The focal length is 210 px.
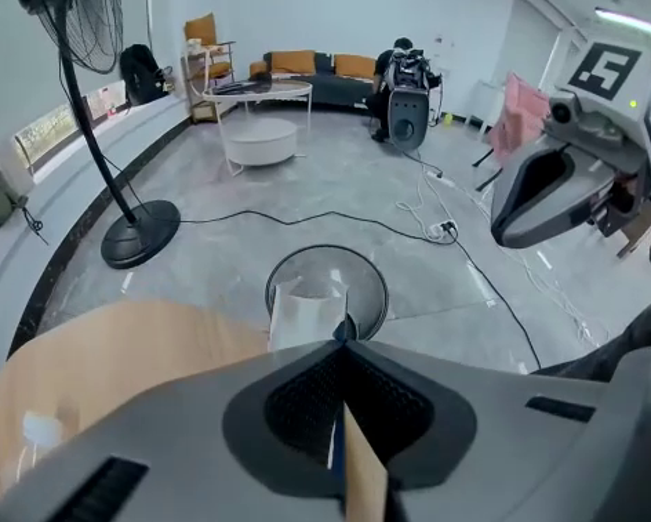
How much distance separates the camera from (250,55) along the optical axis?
1.799 m

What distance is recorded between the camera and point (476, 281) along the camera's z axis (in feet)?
2.431

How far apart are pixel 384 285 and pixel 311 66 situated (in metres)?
2.757

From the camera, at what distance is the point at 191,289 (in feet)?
2.179

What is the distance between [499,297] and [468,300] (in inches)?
6.81

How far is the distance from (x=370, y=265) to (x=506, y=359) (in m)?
0.631

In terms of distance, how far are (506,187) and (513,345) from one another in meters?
0.782

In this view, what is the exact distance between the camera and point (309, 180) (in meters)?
1.105

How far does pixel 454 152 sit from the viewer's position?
1.640 metres

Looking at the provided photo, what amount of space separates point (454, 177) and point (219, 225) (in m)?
1.547

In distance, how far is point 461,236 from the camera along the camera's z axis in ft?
2.941

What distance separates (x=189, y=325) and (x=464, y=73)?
4077mm

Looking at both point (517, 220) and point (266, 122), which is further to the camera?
point (266, 122)

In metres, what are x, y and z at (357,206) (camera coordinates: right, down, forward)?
(0.157, -0.266, 0.986)

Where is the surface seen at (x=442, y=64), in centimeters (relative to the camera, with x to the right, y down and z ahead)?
(152.4, -263.5, 183.1)

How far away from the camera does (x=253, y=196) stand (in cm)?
98.7

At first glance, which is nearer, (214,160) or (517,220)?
(517,220)

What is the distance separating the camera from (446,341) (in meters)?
0.594

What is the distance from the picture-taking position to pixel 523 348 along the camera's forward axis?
556 mm

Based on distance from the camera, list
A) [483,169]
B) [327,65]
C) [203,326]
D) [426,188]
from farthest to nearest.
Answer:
[327,65] > [483,169] > [426,188] > [203,326]

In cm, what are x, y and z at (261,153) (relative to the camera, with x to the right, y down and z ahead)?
(-36.2, -57.9, 104.3)

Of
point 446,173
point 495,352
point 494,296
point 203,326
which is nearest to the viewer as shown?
point 203,326

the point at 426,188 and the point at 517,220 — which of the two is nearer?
the point at 517,220
